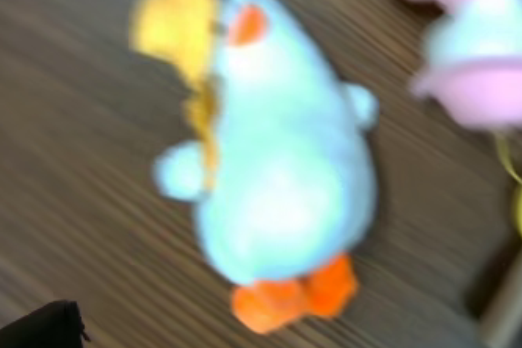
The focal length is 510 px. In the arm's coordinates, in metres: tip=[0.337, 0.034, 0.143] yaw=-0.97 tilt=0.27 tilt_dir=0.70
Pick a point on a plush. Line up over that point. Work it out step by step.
Plush: pixel (271, 174)
Where the gripper would land: (335, 192)
Offset right in the picture ≈ -0.023 m
Offset up in the picture ≈ 0.006 m
Picture right, in the arm's axes = (cos(yaw), sin(yaw)) = (cos(-0.97), sin(-0.97)) = (0.565, -0.825)
Picture up, in the arm's axes = (-sin(yaw), cos(yaw)) = (0.825, 0.565)
Move = offset right * picture right + offset up * picture up = -0.023 * (0.565, -0.825) + 0.006 * (0.825, 0.565) = (-0.008, 0.022) m
Target = tip + move = (0.337, 0.034) + (-0.008, 0.022) = (0.329, 0.056) m
Distance to move = sqrt((-0.008)^2 + 0.022^2) = 0.023 m
Lined up before the move (within 0.02 m)? 0.023 >= 0.02, so no
